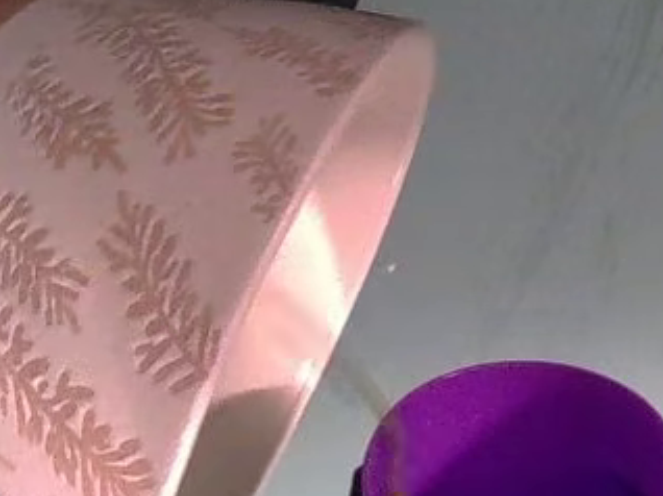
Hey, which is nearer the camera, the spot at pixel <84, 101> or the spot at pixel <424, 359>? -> spot at pixel <84, 101>
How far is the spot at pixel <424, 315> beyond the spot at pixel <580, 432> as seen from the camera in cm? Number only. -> 53.6
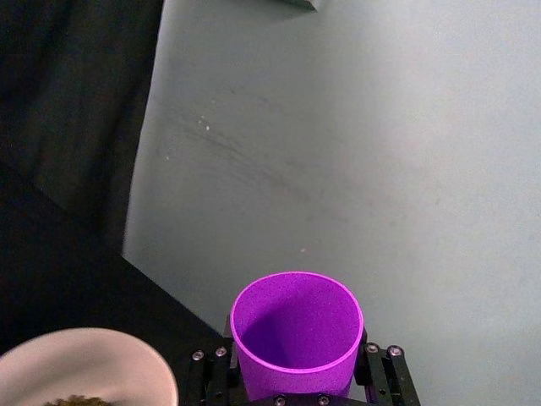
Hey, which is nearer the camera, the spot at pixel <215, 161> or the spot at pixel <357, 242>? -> spot at pixel <357, 242>
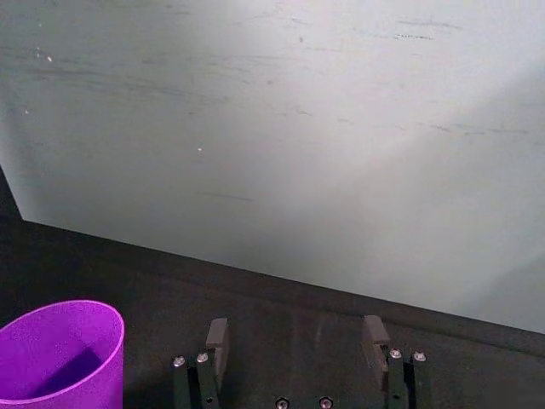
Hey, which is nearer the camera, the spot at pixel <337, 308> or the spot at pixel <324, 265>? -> spot at pixel <337, 308>
